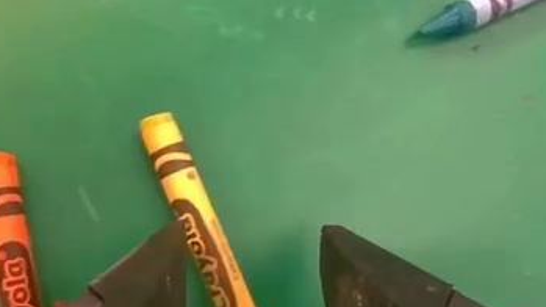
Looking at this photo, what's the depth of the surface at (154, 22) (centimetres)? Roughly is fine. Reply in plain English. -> Around 12 cm.
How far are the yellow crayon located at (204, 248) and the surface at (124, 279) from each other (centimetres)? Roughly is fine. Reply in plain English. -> I get 4 cm.
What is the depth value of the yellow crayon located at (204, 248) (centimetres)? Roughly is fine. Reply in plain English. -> Looks like 11 cm.
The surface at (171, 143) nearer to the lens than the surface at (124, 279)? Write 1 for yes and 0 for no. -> 0
